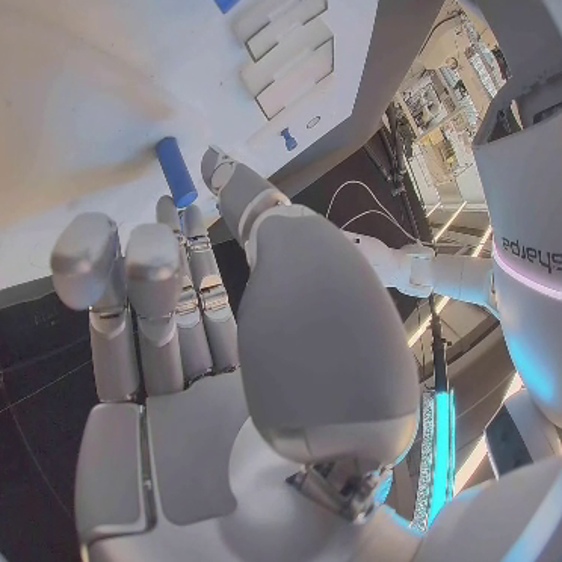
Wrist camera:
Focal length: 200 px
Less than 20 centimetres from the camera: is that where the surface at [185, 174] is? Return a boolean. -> True
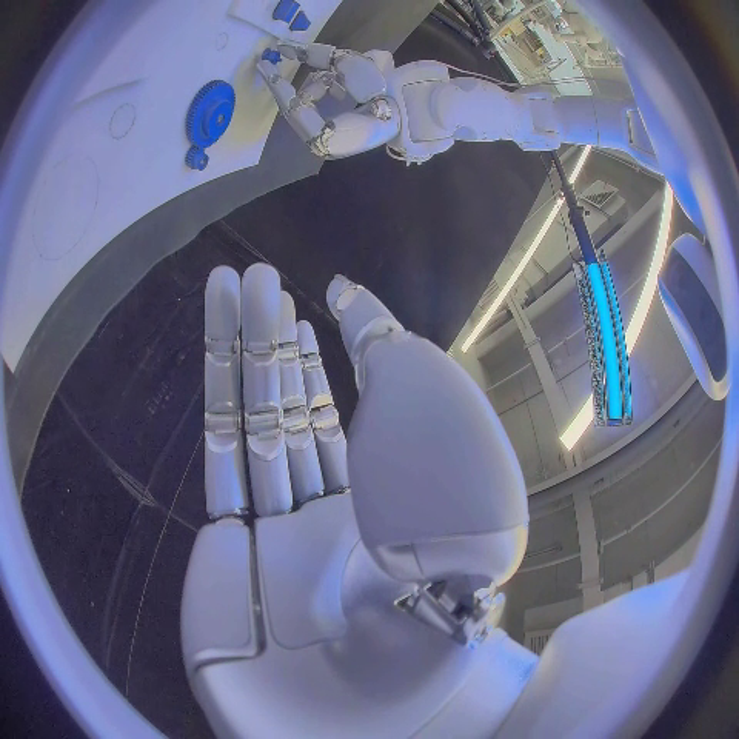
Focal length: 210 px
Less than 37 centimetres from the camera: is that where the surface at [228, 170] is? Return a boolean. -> True
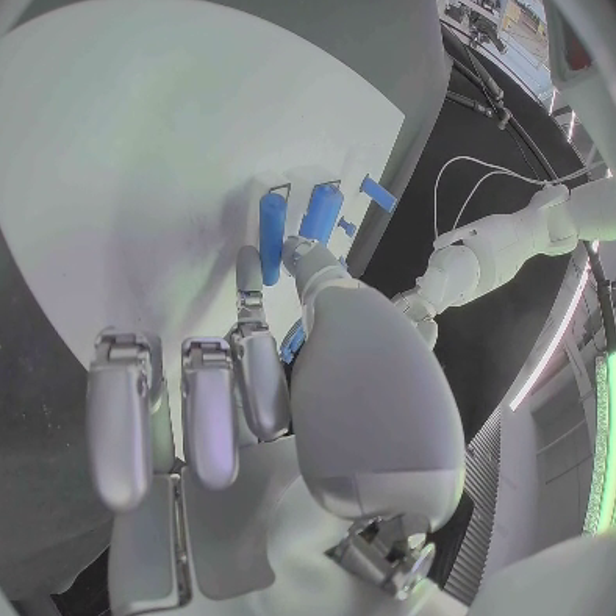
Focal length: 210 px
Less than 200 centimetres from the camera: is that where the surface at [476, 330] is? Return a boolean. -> True
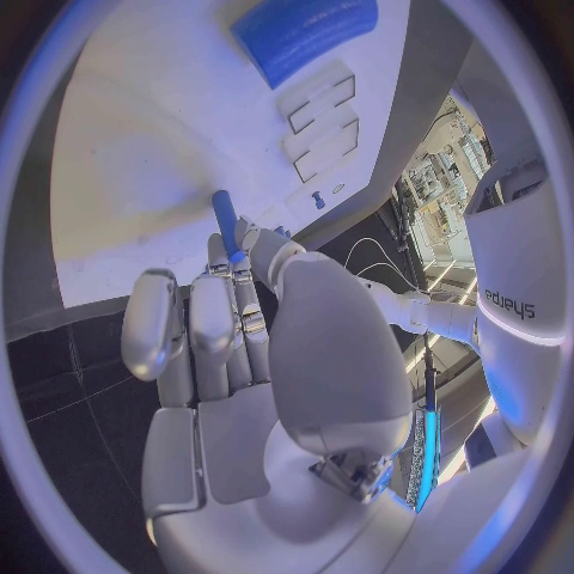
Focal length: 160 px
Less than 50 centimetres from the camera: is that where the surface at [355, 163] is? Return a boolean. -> True
